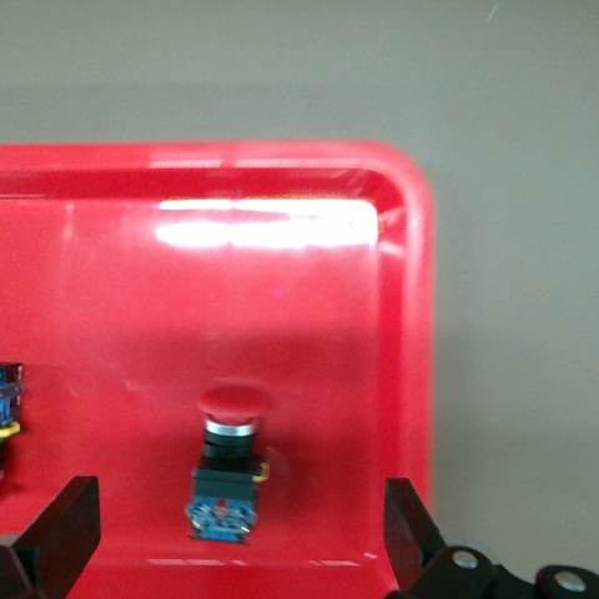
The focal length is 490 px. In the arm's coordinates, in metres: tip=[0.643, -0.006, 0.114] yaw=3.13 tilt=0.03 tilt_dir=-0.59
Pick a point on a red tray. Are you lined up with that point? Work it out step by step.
Red tray: pixel (149, 275)
Spot straight below the gripper: (261, 397)
Offset right in the image ≈ -0.064 m
Offset up in the image ≈ 0.072 m
Image right, in the arm's axes = (cos(yaw), sin(yaw)) = (cos(3.13), sin(3.13)) = (-1.000, 0.012)
Image up, in the arm's axes = (-sin(yaw), cos(yaw)) = (-0.012, -1.000)
Move = offset right × image right + offset up × image up = -0.064 × (-1.000, 0.012) + 0.072 × (-0.012, -1.000) = (0.063, -0.073) m
New position = tip + move = (0.643, -0.006) + (0.063, -0.073) = (0.706, -0.079) m
Length of the move = √(0.063² + (-0.073)²) = 0.096 m
Lined up (within 0.02 m)? 0.096 ≥ 0.02, so no
